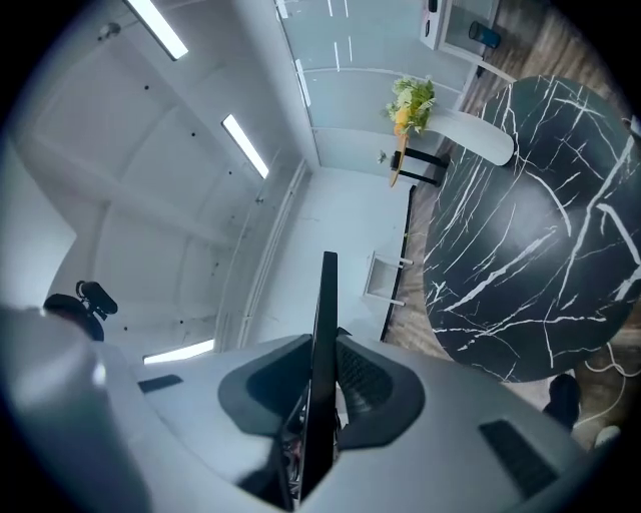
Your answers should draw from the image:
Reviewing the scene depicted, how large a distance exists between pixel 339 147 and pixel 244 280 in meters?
3.86

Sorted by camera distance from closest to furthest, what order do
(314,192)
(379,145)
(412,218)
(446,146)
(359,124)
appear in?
(446,146) → (359,124) → (379,145) → (412,218) → (314,192)

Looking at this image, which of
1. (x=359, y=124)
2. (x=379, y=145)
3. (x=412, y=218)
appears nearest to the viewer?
(x=359, y=124)

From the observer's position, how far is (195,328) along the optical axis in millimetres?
2576

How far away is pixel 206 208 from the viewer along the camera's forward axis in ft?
7.92

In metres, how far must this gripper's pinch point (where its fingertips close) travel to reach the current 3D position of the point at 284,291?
3.45

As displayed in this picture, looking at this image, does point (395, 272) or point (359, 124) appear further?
point (395, 272)

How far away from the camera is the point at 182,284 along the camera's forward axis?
7.318ft

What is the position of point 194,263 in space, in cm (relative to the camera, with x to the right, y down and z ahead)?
(-251.7, 6.3, 244.7)

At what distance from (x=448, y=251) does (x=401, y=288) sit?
264.4cm

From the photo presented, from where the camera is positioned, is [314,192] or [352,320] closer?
[352,320]

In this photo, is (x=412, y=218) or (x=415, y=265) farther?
(x=412, y=218)

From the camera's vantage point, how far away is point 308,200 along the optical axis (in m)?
3.73

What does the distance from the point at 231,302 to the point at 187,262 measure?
1464 millimetres

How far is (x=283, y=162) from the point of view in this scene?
371.4 cm

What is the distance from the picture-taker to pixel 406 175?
218.0 cm

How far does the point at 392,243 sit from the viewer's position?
3.17 meters

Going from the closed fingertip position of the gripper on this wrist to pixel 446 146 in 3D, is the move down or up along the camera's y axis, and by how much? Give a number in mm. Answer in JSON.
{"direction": "up", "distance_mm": 1863}

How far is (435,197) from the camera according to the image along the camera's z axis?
2.02 m

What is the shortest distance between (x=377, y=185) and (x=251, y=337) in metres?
4.90

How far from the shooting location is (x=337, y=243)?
132.92 inches

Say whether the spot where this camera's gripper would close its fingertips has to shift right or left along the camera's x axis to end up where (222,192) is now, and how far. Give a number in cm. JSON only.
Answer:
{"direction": "left", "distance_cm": 205.5}

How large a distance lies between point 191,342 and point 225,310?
1102 millimetres

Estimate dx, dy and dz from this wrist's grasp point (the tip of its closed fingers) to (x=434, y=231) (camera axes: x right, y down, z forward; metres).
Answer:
(0.537, -0.186, 0.509)

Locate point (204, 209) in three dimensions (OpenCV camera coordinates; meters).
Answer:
(-2.253, -0.955, 2.375)

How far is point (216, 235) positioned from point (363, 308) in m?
3.47

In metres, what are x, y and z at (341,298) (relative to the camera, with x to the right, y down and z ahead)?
(0.391, 0.816, 3.136)
